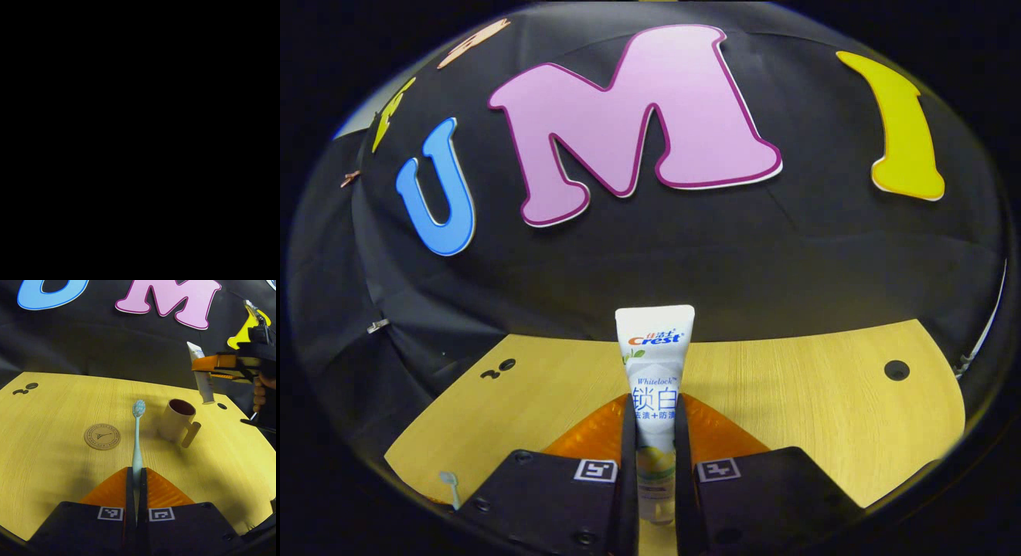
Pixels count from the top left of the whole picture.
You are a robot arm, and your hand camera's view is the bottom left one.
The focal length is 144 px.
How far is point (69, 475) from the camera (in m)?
0.226
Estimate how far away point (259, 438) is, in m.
0.442
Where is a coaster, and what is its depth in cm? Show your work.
Pixel: (102, 436)
Edges: (83, 437), (120, 437)
Apparent span = 120 - 83 = 37 px
True span ≈ 8.9 cm
Distance = focal length · true span / apparent span = 144 · 8.9 / 37 = 34.6 cm
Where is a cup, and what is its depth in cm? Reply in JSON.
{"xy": [178, 420], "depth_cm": 32.1}
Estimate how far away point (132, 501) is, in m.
0.079
